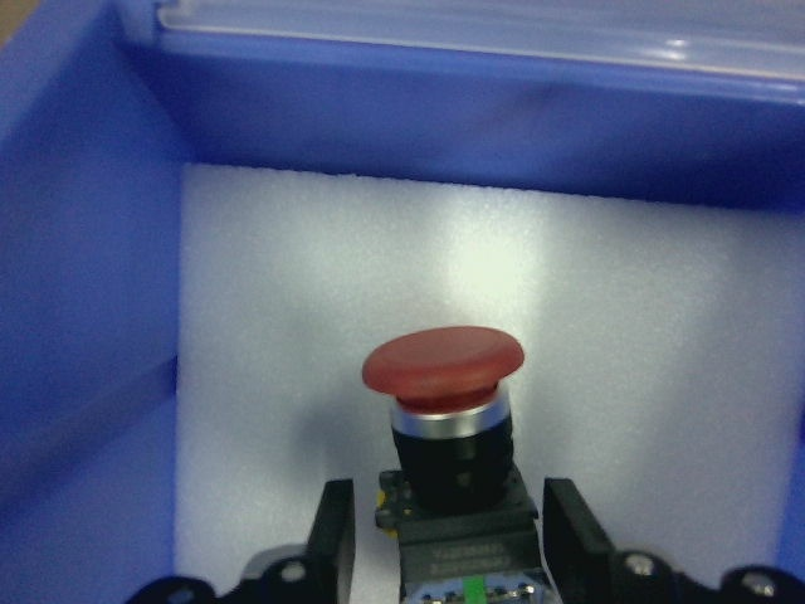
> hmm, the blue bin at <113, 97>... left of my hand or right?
Easy: left.
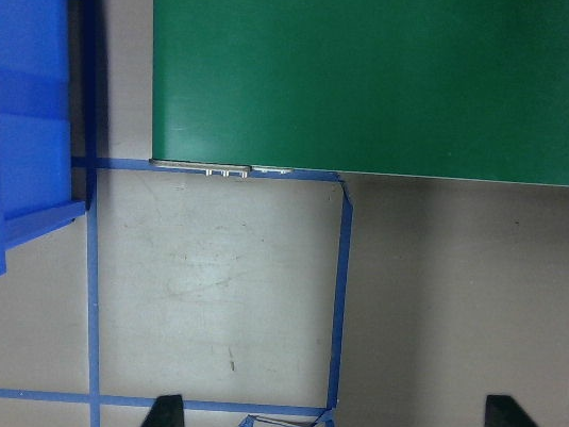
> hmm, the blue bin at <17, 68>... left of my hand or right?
Easy: left.
